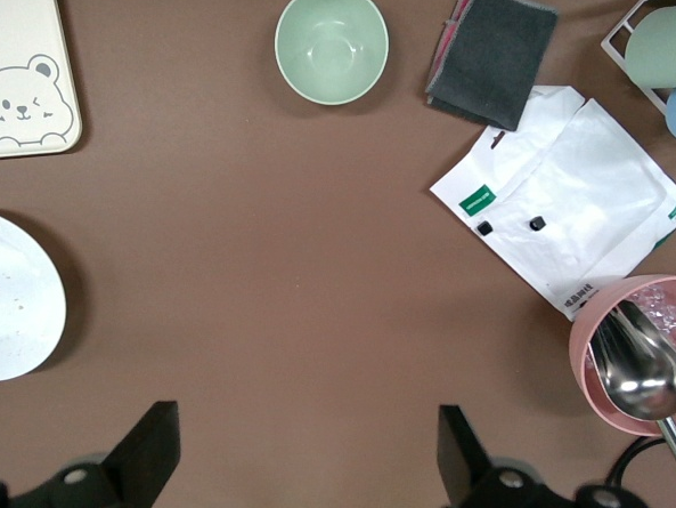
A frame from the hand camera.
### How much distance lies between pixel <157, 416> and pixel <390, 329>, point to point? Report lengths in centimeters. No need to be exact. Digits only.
47

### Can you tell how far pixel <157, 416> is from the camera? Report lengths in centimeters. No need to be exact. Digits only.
14

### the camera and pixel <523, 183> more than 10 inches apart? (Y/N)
Y

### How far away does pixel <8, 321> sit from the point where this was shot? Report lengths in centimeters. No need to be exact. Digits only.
58

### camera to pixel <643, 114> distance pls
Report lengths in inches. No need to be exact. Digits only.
21

